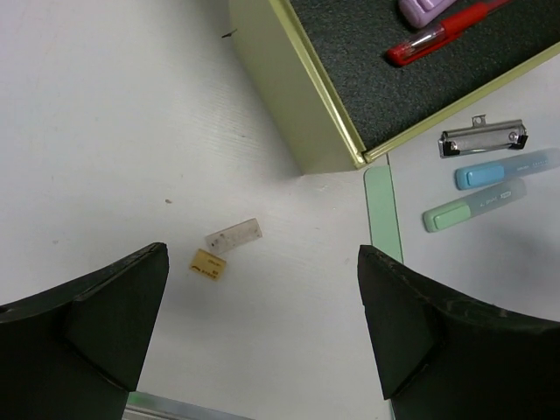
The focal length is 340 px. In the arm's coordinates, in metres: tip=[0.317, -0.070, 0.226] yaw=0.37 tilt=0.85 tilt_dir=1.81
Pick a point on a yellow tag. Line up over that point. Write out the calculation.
Yellow tag: pixel (206, 264)
Where the gripper would land: (241, 220)
Offset right in the picture ≈ -0.036 m
Offset up in the picture ≈ -0.045 m
Picture right, in the arm's axes = (cos(yaw), sin(yaw)) = (cos(0.37), sin(0.37)) = (0.932, 0.362)
Picture up, in the arm's axes = (-sin(yaw), cos(yaw)) = (-0.362, 0.932)
Move = offset right × picture right + offset up × picture up = -0.036 × (0.932, 0.362) + (-0.045) × (-0.362, 0.932) = (-0.017, -0.055) m
New position = tip + move = (0.317, -0.070) + (-0.017, -0.055) = (0.300, -0.125) m
Length of the move = √((-0.017)² + (-0.055)²) = 0.058 m
Lined up before the move (within 0.02 m)? 0.058 ≥ 0.02, so no
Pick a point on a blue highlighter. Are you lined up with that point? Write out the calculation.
Blue highlighter: pixel (499, 171)
Where the gripper would land: (241, 220)
Offset right in the picture ≈ 0.272 m
Offset up in the picture ≈ 0.052 m
Picture right, in the arm's axes = (cos(yaw), sin(yaw)) = (cos(0.37), sin(0.37)) = (0.932, 0.362)
Picture up, in the arm's axes = (-sin(yaw), cos(yaw)) = (-0.362, 0.932)
Move = offset right × picture right + offset up × picture up = 0.272 × (0.932, 0.362) + 0.052 × (-0.362, 0.932) = (0.235, 0.147) m
New position = tip + move = (0.317, -0.070) + (0.235, 0.147) = (0.552, 0.077) m
Length of the move = √(0.235² + 0.147²) = 0.277 m
Lined up (within 0.02 m)? 0.277 ≥ 0.02, so no
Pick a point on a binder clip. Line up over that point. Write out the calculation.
Binder clip: pixel (481, 137)
Where the gripper would land: (241, 220)
Offset right in the picture ≈ 0.260 m
Offset up in the picture ≈ 0.089 m
Picture right, in the arm's axes = (cos(yaw), sin(yaw)) = (cos(0.37), sin(0.37)) = (0.932, 0.362)
Picture up, in the arm's axes = (-sin(yaw), cos(yaw)) = (-0.362, 0.932)
Move = offset right × picture right + offset up × picture up = 0.260 × (0.932, 0.362) + 0.089 × (-0.362, 0.932) = (0.210, 0.177) m
New position = tip + move = (0.317, -0.070) + (0.210, 0.177) = (0.527, 0.107) m
Length of the move = √(0.210² + 0.177²) = 0.275 m
Lined up before the move (within 0.02 m)? 0.275 ≥ 0.02, so no
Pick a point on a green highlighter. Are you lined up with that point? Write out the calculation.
Green highlighter: pixel (464, 209)
Where the gripper would land: (241, 220)
Offset right in the picture ≈ 0.237 m
Offset up in the picture ≈ 0.011 m
Picture right, in the arm's axes = (cos(yaw), sin(yaw)) = (cos(0.37), sin(0.37)) = (0.932, 0.362)
Picture up, in the arm's axes = (-sin(yaw), cos(yaw)) = (-0.362, 0.932)
Move = offset right × picture right + offset up × picture up = 0.237 × (0.932, 0.362) + 0.011 × (-0.362, 0.932) = (0.217, 0.096) m
New position = tip + move = (0.317, -0.070) + (0.217, 0.096) = (0.534, 0.026) m
Length of the move = √(0.217² + 0.096²) = 0.237 m
Lined up (within 0.02 m)? 0.237 ≥ 0.02, so no
